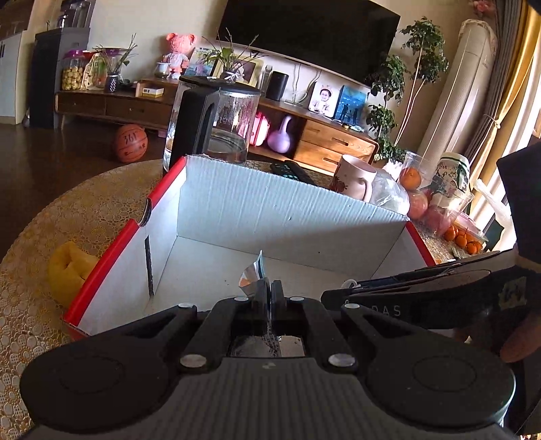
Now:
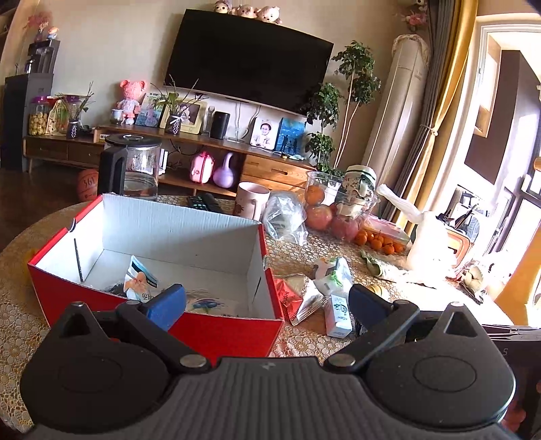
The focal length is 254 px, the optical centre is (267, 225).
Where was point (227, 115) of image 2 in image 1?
[286, 76]
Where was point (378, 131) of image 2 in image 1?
[442, 114]
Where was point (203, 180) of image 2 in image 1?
[257, 143]
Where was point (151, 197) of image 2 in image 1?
[240, 163]
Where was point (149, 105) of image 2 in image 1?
[198, 60]
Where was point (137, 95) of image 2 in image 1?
[186, 49]
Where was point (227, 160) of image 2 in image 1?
[285, 124]
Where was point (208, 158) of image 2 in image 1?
[264, 120]
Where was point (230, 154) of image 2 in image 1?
[289, 117]
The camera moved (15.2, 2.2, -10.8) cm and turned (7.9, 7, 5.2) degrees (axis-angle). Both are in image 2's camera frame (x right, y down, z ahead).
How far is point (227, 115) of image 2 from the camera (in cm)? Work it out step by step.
Match in image 1: (286, 76)
Lens distortion: too large to triangulate
Depth by eye ≈ 178.3 cm
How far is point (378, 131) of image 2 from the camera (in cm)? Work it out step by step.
Match in image 1: (442, 114)
Lens distortion: too large to triangulate
Depth by eye ≈ 171.5 cm
